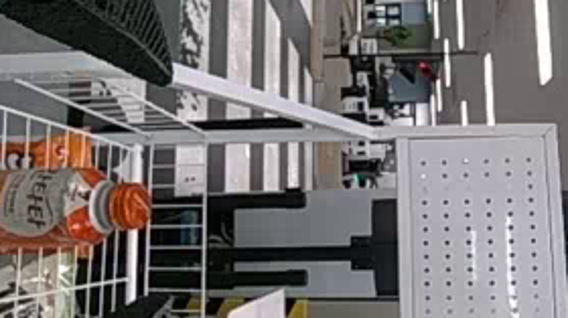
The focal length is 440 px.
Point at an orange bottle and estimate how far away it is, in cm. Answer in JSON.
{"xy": [47, 209], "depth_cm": 32.8}
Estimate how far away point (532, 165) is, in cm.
52.4
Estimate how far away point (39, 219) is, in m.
0.33
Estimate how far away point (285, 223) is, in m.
2.30
